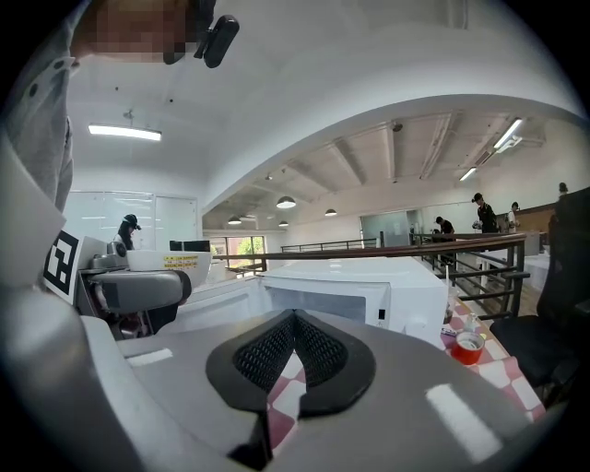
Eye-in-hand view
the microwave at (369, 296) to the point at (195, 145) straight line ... 4.04 metres.
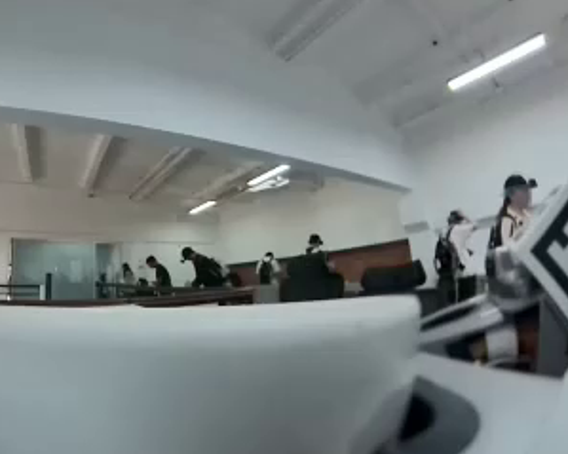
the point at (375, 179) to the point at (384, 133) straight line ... 1.00 metres.
